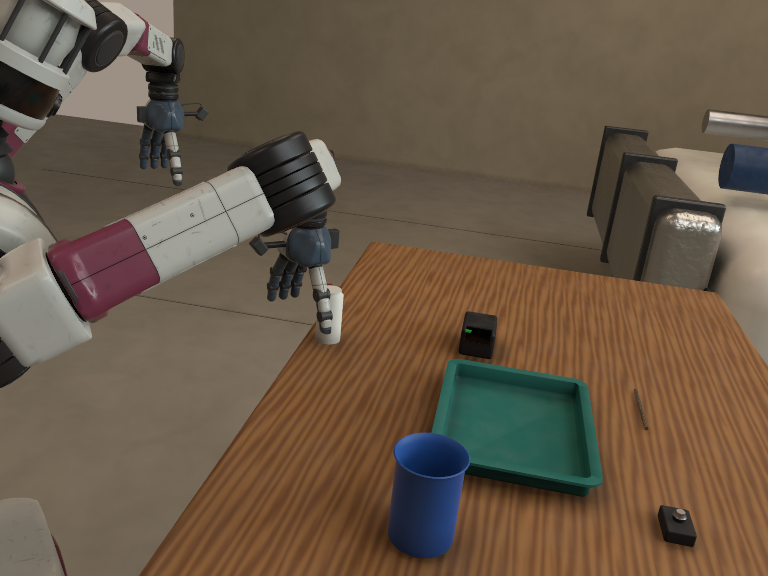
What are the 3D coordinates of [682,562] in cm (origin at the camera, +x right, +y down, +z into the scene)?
(34.2, 31.5, 81.6)

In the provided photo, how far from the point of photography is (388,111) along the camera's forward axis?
20.567 ft

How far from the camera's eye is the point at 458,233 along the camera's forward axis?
184.10 inches

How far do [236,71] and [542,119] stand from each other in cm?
274.1

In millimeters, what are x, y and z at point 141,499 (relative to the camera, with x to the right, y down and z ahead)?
(-684, 597, 2009)

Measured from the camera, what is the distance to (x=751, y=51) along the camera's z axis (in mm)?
5581

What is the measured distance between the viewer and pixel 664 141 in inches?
233.55

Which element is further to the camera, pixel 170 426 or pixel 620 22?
pixel 620 22

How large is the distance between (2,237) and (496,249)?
151.37 inches

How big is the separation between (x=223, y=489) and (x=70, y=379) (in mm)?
1944

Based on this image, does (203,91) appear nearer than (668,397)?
No

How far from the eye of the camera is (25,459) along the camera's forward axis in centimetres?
212.4

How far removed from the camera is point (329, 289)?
4.023 feet

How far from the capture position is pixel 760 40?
218.21 inches

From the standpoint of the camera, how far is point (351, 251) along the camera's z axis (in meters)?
4.144

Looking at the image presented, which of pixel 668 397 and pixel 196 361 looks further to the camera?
pixel 196 361

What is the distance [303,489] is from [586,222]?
15.414 ft

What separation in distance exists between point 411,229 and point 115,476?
2.901 meters

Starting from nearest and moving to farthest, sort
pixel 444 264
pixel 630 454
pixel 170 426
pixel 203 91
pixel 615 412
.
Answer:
1. pixel 630 454
2. pixel 615 412
3. pixel 444 264
4. pixel 170 426
5. pixel 203 91

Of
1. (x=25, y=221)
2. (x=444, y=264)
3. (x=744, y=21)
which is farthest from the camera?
(x=744, y=21)

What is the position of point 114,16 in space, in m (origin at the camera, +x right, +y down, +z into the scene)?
(-0.415, -0.418, 1.097)

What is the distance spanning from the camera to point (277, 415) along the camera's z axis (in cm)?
102.0

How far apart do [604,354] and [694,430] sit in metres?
0.250
